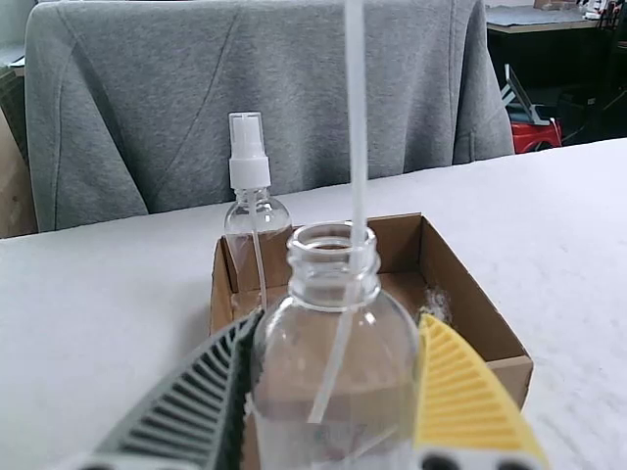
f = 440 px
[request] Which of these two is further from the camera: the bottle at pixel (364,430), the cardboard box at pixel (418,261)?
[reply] The cardboard box
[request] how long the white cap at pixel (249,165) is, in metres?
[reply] Approximately 0.044m
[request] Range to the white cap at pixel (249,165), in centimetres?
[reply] Approximately 26.1cm
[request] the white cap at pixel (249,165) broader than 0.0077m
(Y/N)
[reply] Y
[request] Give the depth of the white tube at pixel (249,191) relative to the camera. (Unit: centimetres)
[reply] Approximately 26.9cm
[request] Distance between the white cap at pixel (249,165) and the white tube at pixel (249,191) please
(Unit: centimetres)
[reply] Approximately 1.6cm
